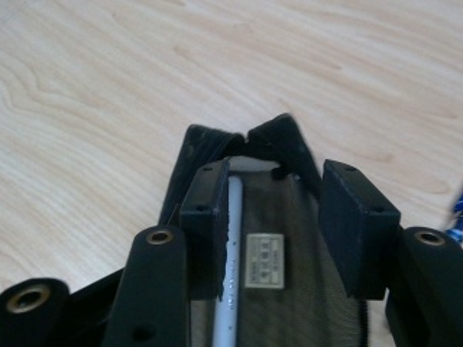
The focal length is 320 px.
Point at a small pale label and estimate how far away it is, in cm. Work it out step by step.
Position in the image: (265, 260)
Opposite edges: (264, 233), (264, 288)
Apparent size = 288 − 233 = 55 px
True size ≈ 3.4 cm
Distance from the camera = focal length × true size / apparent size = 320 × 3.4 / 55 = 19.8 cm
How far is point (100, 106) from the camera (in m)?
0.27
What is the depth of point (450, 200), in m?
0.21
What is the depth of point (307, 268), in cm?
19.6
